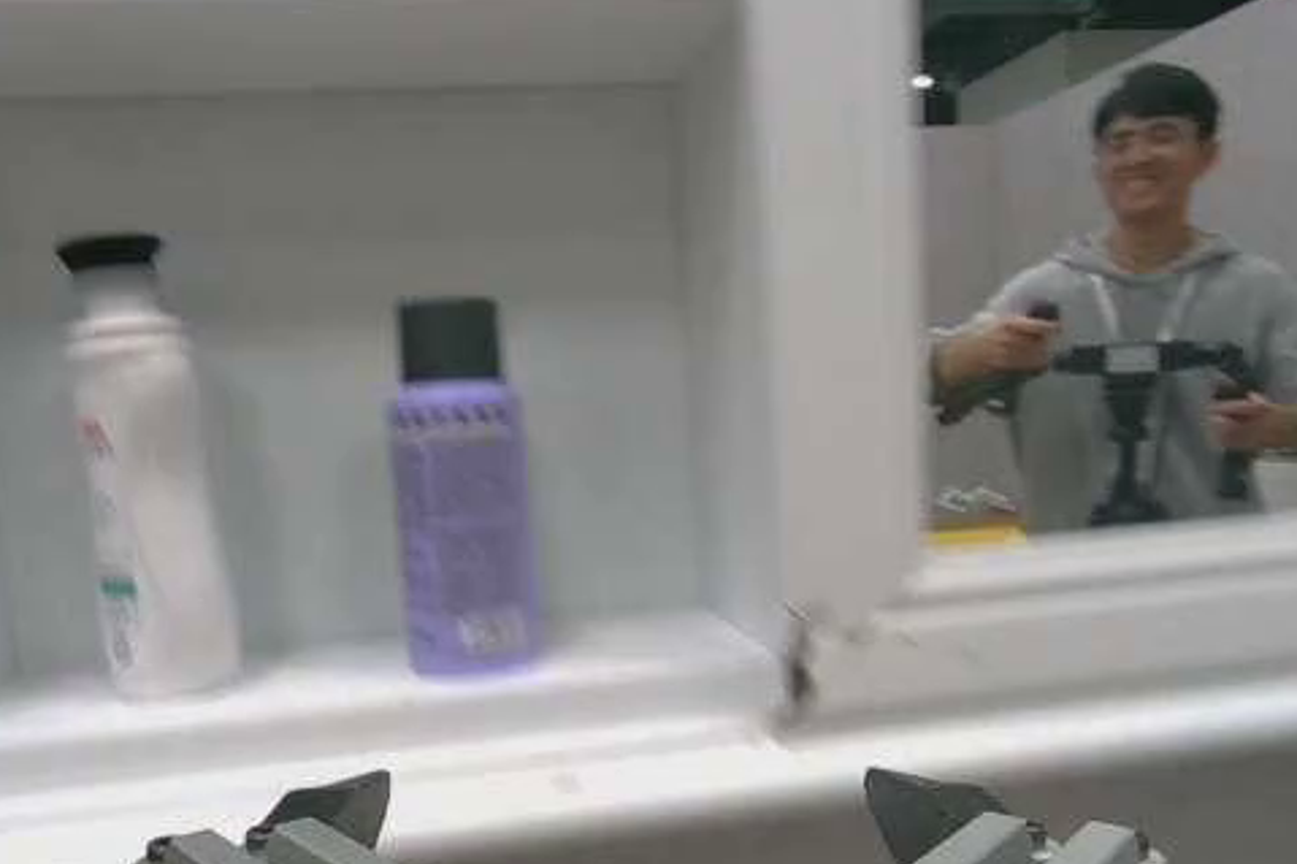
1. Please tell me how long the white cleanser is.
140 millimetres
2. Give the true size of the purple shampoo along its longest axis.
117 millimetres
3. is the purple shampoo over 17 millimetres wide
True or false?
True
4. How much jaw opening does the white cleanser require?
34 millimetres
5. Measure the purple shampoo to the white cleanser, straight line.
95 millimetres
